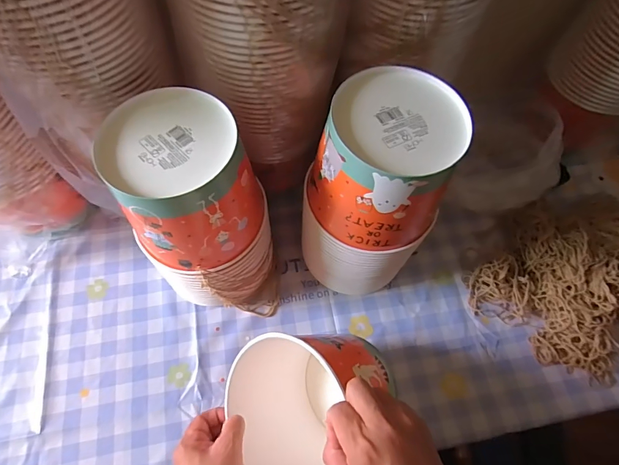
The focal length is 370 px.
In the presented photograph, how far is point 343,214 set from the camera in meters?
0.40

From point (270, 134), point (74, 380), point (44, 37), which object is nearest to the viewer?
point (44, 37)

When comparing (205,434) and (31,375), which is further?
(31,375)

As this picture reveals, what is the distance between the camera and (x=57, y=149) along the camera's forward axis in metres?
0.44

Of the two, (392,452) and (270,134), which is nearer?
(392,452)

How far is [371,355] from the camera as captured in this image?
44.3 centimetres

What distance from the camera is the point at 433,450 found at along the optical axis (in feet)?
0.97

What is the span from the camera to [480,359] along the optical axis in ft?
1.80

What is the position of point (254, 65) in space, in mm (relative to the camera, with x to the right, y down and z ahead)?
(-55, -168, 376)

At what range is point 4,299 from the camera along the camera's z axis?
22.23 inches

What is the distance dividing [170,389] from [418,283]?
398 millimetres

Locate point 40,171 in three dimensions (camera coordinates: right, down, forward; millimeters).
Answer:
(-351, -80, 489)

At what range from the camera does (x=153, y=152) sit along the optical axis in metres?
0.35

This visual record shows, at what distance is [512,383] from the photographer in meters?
0.54

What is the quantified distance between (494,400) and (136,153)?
55.6 cm

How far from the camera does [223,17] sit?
0.33 meters

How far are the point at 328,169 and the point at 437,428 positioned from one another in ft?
1.25

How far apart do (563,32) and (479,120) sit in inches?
6.69

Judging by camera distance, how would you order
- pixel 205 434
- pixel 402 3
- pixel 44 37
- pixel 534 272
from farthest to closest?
pixel 534 272, pixel 205 434, pixel 402 3, pixel 44 37

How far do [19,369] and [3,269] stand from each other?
0.534ft

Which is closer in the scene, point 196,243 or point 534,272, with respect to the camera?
point 196,243

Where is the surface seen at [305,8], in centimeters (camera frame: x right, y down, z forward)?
(-0.4, -20.2, 33.7)

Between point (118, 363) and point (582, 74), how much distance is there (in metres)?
0.80
